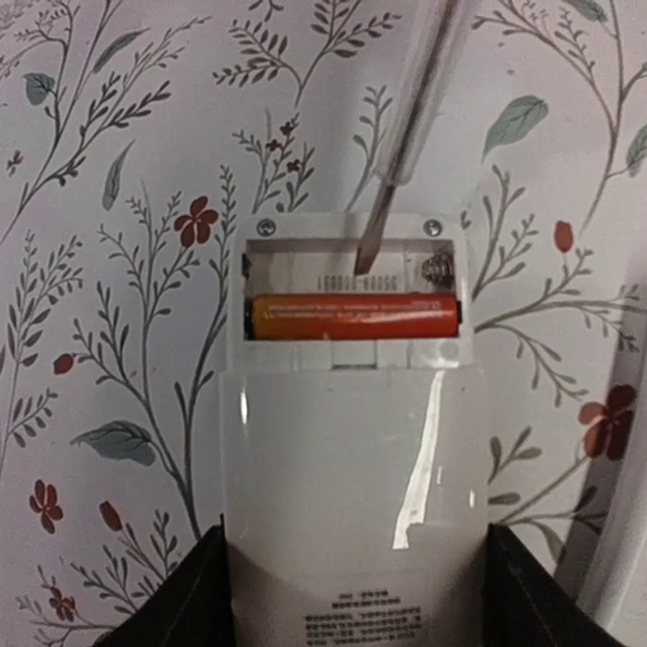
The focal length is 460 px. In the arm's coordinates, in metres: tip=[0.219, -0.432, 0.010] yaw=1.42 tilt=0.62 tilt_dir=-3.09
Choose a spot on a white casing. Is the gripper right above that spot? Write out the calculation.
White casing: at (356, 488)
Spot straight below the gripper: (359, 549)
Offset right in the image ~ 0.000 m
Offset up in the image ~ 0.017 m
Image right, in the arm's axes = (cos(yaw), sin(yaw)) = (cos(1.42), sin(1.42)) = (0.150, 0.989)
Image up, in the arm's axes = (-sin(yaw), cos(yaw)) = (-0.989, 0.150)
Move = offset right * image right + offset up * image up = 0.000 * (0.150, 0.989) + 0.017 * (-0.989, 0.150) = (-0.017, 0.003) m
Goal = tip + move = (0.219, -0.432) + (-0.017, 0.003) = (0.202, -0.429) m
Length of the move = sqrt((-0.017)**2 + 0.003**2) = 0.017 m
Lined up (within 0.02 m)? 0.017 < 0.02, so yes
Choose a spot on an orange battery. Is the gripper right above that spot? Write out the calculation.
Orange battery: at (278, 317)
Spot straight below the gripper: (359, 549)
Offset right in the image ~ -0.015 m
Offset up in the image ~ 0.050 m
Image right, in the arm's axes = (cos(yaw), sin(yaw)) = (cos(1.42), sin(1.42)) = (0.150, 0.989)
Image up, in the arm's axes = (-sin(yaw), cos(yaw)) = (-0.989, 0.150)
Move = offset right * image right + offset up * image up = -0.015 * (0.150, 0.989) + 0.050 * (-0.989, 0.150) = (-0.052, -0.007) m
Goal = tip + move = (0.219, -0.432) + (-0.052, -0.007) = (0.167, -0.439) m
Length of the move = sqrt((-0.052)**2 + (-0.007)**2) = 0.052 m
Lined up (within 0.02 m)? 0.052 >= 0.02, so no
